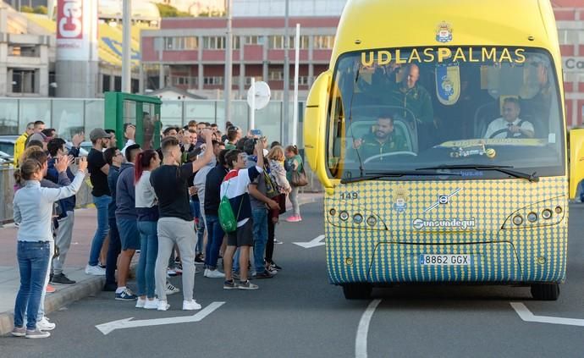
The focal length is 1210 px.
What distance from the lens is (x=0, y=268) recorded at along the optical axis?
51.0ft

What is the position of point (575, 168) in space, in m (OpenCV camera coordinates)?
(2.94, -0.11, 12.59)

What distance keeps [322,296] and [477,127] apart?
9.58 feet

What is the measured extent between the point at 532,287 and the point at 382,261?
6.32 feet

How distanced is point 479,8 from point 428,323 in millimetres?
3402

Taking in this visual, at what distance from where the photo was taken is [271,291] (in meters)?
14.5

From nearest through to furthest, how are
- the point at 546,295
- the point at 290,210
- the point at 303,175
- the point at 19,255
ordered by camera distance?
the point at 19,255 < the point at 546,295 < the point at 303,175 < the point at 290,210

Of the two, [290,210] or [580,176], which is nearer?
[580,176]

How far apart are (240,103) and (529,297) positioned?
1558 inches

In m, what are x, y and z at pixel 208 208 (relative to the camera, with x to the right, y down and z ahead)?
(-1.08, 0.38, 15.76)

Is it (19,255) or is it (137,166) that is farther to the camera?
(137,166)

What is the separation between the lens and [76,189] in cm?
1100

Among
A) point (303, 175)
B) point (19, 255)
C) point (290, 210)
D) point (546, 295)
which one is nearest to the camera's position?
point (19, 255)

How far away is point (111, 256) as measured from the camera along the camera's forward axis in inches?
569

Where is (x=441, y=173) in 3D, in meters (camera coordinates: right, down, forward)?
(1.47, -0.06, 11.94)

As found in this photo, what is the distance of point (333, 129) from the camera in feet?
40.8

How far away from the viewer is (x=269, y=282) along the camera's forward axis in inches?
612

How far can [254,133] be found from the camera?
727 inches

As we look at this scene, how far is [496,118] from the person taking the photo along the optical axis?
12.2 metres

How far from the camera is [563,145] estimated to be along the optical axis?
12.1 m

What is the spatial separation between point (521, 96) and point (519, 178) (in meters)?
0.91

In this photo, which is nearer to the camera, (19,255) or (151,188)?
(19,255)

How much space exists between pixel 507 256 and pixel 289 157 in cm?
1266
